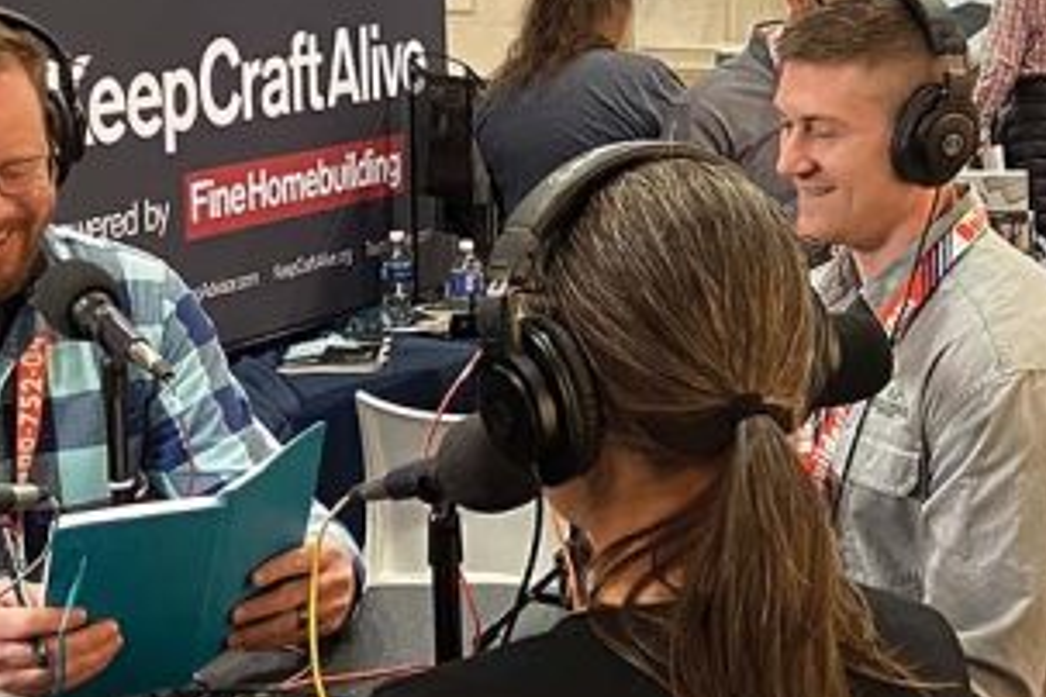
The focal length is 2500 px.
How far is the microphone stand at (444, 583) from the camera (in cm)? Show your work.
Opposite edges: (443, 501), (449, 662)
Actual span across the view ≈ 13.7 cm
Span in pixels = √((449 - 443)² + (662 - 501)²) = 161 px
Distance = focal length · actual span / span in pixels = 2500 · 13.7 / 161 = 212.7 cm
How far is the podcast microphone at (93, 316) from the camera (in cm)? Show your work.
Opposite edges: (33, 292), (169, 365)
Actual span across the view ≈ 14.0 cm
Span in pixels = √((169 - 33)² + (365 - 292)²) = 154 px
Distance = focal length · actual span / span in pixels = 2500 · 14.0 / 154 = 227.3 cm
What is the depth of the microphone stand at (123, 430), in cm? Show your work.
Opposite edges: (116, 359), (128, 502)
Actual span across the view ≈ 13.8 cm
Span in pixels = √((128 - 116)² + (502 - 359)²) = 144 px
Distance = focal length · actual span / span in pixels = 2500 · 13.8 / 144 = 239.6 cm
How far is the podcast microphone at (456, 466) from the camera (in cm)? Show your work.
Opposite edges: (357, 488), (536, 488)
Actual span across the view ≈ 12.4 cm
Span in pixels = 536 - 357 = 179 px
Distance = focal length · actual span / span in pixels = 2500 · 12.4 / 179 = 173.2 cm
